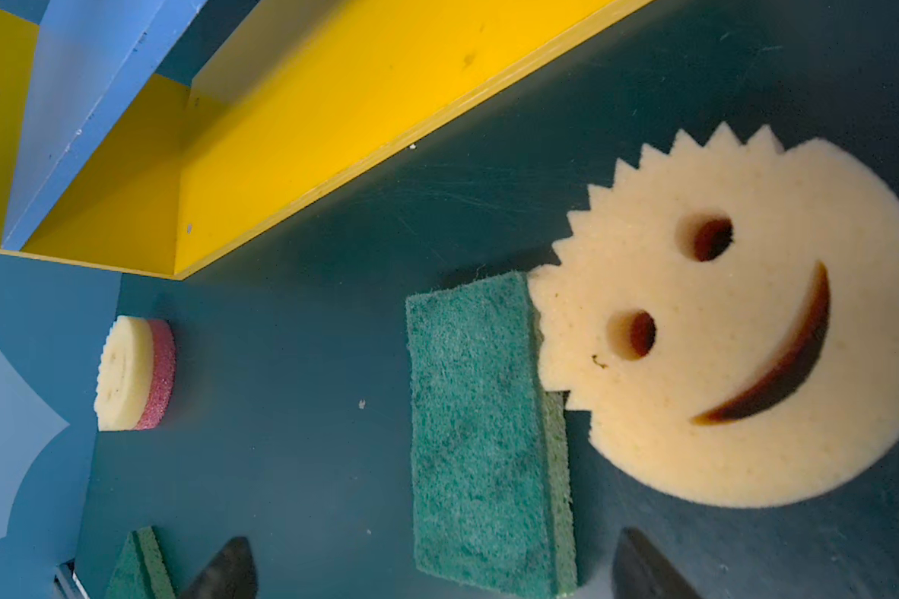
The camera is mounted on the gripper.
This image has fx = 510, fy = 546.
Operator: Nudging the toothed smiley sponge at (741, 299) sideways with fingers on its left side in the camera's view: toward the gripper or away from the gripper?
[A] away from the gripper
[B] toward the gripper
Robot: [A]
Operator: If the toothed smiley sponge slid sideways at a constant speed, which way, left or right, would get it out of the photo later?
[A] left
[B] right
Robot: [A]
